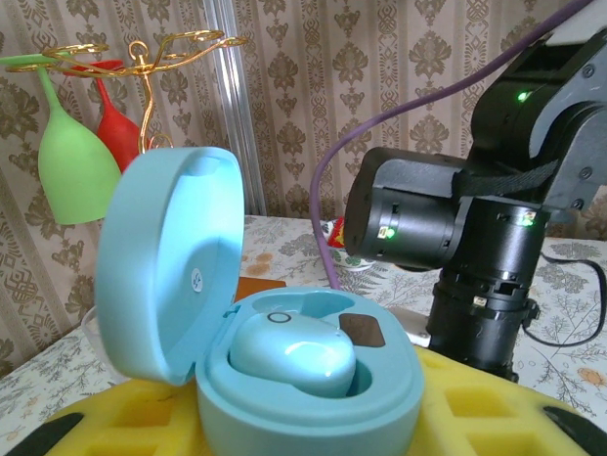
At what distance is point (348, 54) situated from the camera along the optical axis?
693 millimetres

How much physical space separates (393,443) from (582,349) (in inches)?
17.18

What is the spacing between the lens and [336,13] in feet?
2.210

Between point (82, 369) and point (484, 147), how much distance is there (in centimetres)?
48.6

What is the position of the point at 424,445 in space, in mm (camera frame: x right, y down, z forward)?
(20, 36, 63)

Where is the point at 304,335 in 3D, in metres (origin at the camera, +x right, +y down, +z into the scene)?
(0.000, 0.019, 0.068)

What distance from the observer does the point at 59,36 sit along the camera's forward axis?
50.2 cm

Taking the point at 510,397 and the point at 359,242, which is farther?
the point at 359,242

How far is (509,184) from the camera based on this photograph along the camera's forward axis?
0.205 meters

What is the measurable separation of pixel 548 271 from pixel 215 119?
0.655 metres

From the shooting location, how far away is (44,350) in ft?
1.612

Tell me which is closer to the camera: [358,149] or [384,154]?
[384,154]

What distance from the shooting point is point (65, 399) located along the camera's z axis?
16.06 inches

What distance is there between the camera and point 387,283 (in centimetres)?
54.7

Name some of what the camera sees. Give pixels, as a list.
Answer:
- open case [163,257]

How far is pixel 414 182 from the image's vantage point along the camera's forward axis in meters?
0.216

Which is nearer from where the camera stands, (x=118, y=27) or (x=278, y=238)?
(x=118, y=27)

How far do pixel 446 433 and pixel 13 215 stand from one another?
1.840ft
